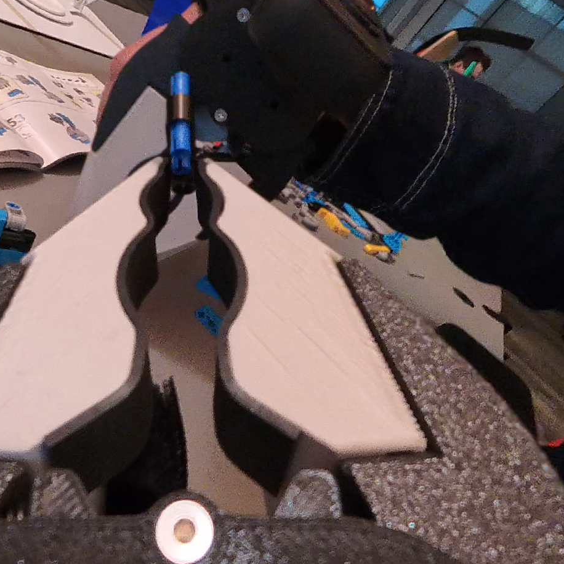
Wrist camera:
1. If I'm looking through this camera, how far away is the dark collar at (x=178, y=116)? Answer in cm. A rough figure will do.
12 cm.
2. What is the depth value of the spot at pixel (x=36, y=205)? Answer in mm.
272 mm.
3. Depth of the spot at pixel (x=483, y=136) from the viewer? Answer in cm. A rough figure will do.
32 cm.
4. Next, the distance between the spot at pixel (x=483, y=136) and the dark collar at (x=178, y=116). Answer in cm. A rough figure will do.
26 cm.
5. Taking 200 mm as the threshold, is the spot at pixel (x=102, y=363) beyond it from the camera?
No.
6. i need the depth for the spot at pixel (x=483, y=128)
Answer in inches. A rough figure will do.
13 in.
